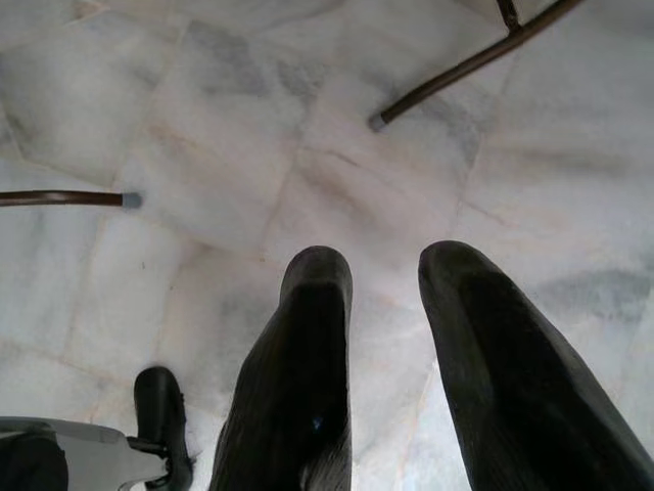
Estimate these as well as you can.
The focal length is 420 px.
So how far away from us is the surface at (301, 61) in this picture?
Close to 70.0cm.
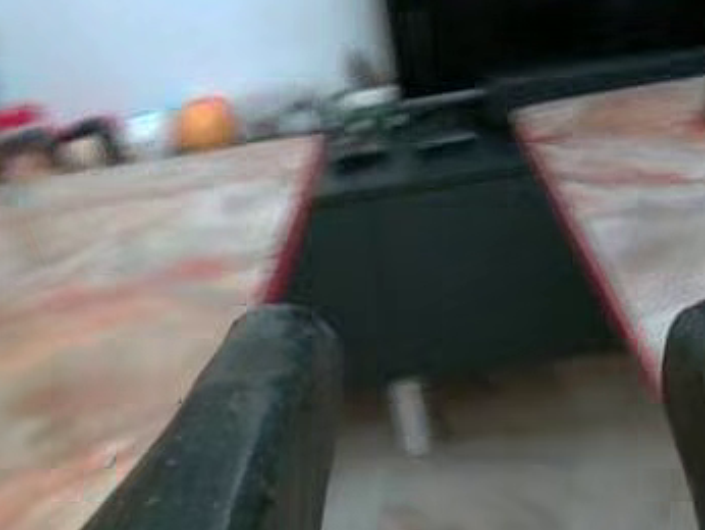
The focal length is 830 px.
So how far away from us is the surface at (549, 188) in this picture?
Close to 60.8cm.
